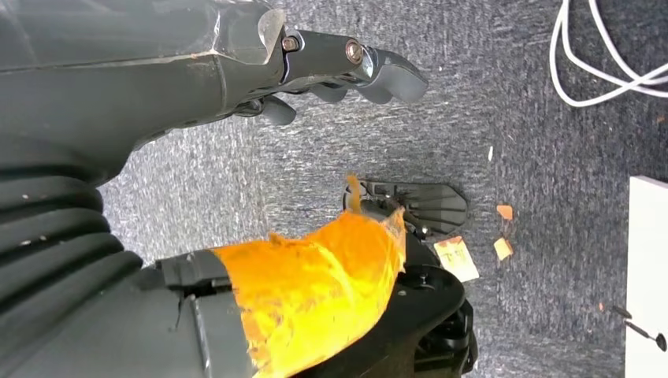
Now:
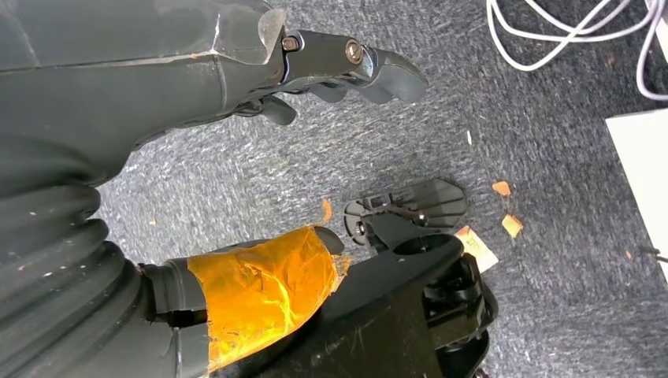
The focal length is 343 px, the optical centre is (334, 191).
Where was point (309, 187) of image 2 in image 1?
[317, 154]
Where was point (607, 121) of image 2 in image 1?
[631, 179]
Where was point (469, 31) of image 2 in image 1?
[528, 43]
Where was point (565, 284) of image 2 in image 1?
[533, 315]
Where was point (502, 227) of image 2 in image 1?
[492, 248]
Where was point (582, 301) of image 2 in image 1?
[543, 333]
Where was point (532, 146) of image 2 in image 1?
[549, 181]
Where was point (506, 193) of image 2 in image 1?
[507, 217]
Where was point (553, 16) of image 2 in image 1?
[620, 55]
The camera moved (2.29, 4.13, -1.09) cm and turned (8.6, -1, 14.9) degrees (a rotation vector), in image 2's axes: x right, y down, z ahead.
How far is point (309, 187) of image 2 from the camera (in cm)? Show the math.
Match in image 1: (317, 154)
Lens distortion: small
Corrected for the turn = (317, 154) rotated by (-8.6, 1, -14.9) degrees = (321, 210)
Shift in y = 210 - 187 = 23 px
Pixels from centre = 210 - 191 = 19 px
Depth = (focal length · move down - pixels from centre · move ahead) / shift = (343 · 4.13 - 19 · (-1.09)) / 23 = (1416.59 - (-20.71)) / 23 = 1437.3 / 23 = 62.5 cm
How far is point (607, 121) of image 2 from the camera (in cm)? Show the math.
Match in image 1: (631, 179)
Lens distortion: small
Corrected for the turn = (631, 179) rotated by (-8.6, 1, -14.9) degrees = (632, 153)
Shift in y = 153 - 121 = 32 px
Pixels from centre = 153 - 191 = -38 px
Depth = (focal length · move down - pixels from centre · move ahead) / shift = (343 · 4.13 - (-38) · (-1.09)) / 32 = (1416.59 - 41.42) / 32 = 1375.17 / 32 = 43.0 cm
